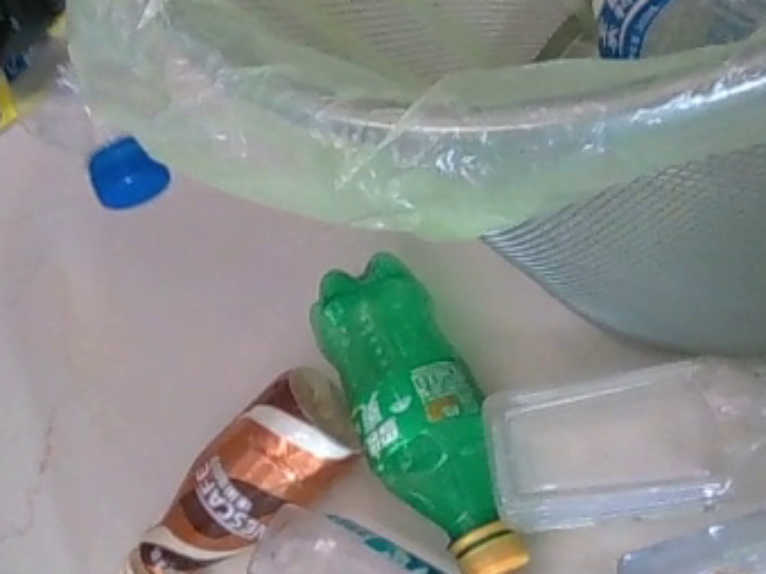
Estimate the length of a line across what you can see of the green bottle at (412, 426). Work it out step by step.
Physical size ~ 5.6 cm
Opposite edges: (366, 447), (480, 397)
Apparent size = sqrt((480 - 366)**2 + (447 - 397)**2) = 124 px
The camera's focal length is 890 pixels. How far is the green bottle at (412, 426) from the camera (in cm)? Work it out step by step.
Depth = focal length * physical size / apparent size = 890 * 5.6 / 124 = 40.2 cm
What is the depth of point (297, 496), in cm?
43.5
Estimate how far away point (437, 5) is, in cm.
38.3
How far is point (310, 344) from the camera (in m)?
0.50
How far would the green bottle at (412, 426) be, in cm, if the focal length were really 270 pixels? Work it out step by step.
Depth = focal length * physical size / apparent size = 270 * 5.6 / 124 = 12.2 cm
